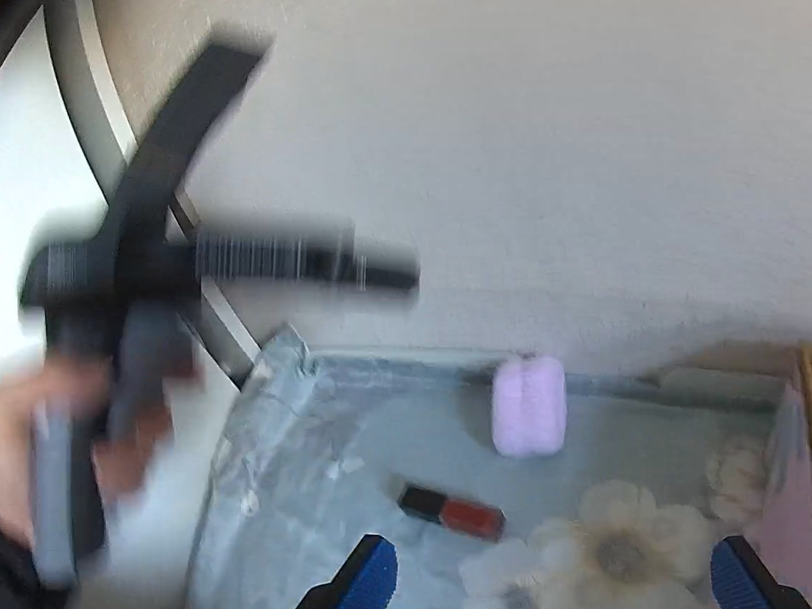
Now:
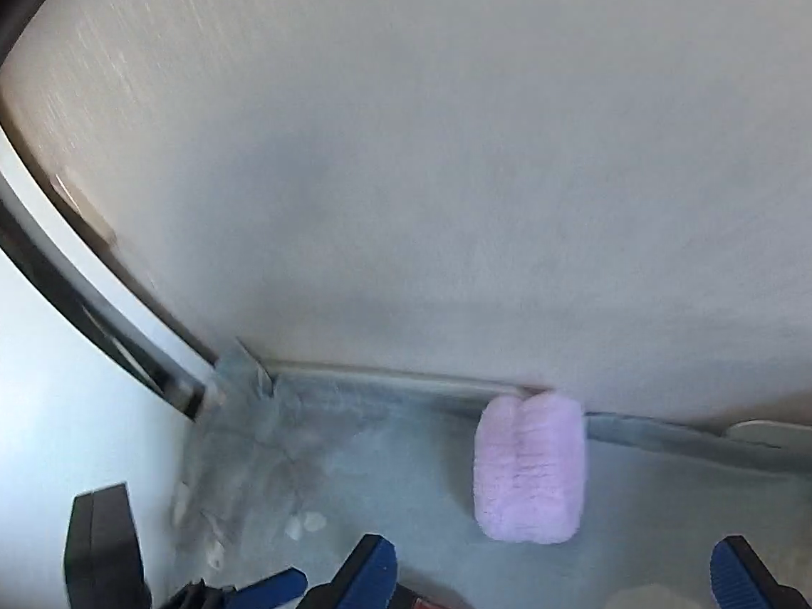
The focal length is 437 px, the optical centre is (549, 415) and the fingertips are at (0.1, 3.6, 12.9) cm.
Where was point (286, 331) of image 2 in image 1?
[330, 322]
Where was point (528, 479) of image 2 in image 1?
[529, 413]
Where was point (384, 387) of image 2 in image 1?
[414, 360]
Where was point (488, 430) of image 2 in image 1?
[500, 380]
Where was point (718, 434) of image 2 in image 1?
[655, 383]
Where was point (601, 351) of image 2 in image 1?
[576, 324]
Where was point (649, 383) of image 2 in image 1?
[607, 346]
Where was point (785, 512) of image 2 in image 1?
[705, 434]
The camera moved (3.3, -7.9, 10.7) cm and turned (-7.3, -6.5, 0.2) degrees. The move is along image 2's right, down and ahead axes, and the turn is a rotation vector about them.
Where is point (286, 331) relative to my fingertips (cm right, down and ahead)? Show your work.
Same point in image 1: (330, 322)
Lens distortion: too large to triangulate
Estimated depth ≈ 27.2 cm
Right of the camera ≈ -19.1 cm
Down from the camera ≈ -6.1 cm
Offset = (right, down, depth) − fingertips = (-19.1, -6.1, 27.2) − (0.1, 3.6, 12.9) = (-19.2, -9.7, 14.3) cm
Between the fingers? no
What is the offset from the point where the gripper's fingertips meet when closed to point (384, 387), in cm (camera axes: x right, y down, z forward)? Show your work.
Same point in image 1: (414, 360)
Lens distortion: small
With the camera's turn undone = (414, 360) rotated by (7.3, 6.5, -0.2) degrees = (464, 305)
Disparity in y = 305 − 387 = -82 px
Pixels from centre = 305 − 415 = -110 px
Depth = (focal length × move down − pixels from centre × move ahead) / disparity = (437 × (-7.9) − (-110) × 10.7) / (-82) = (-3452.3 − (-1177)) / (-82) = -2275.3 / (-82) = 27.7 cm
Right of the camera ≈ -11.0 cm
Down from the camera ≈ -1.8 cm
Offset = (right, down, depth) − fingertips = (-11.0, -1.8, 27.7) − (0.1, 3.6, 12.9) = (-11.1, -5.4, 14.8) cm
Between the fingers? no
